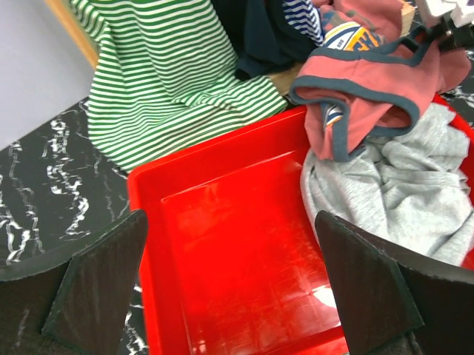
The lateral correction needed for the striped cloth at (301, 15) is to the right.
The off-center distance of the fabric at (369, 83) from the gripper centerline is 0.159 meters right.
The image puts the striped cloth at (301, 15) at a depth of 0.373 meters.
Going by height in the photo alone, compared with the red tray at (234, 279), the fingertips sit higher.
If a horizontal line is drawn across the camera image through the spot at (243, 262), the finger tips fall above it.
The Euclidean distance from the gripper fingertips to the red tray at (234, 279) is 0.260 meters.
